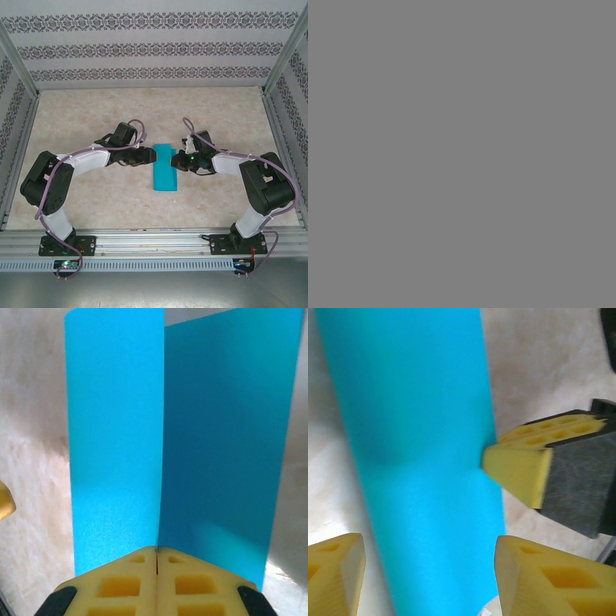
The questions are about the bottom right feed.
Q1. How far are the tips of the gripper jaws from the paper at 418,435, in m? Format: JSON
A1. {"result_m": 0.054}

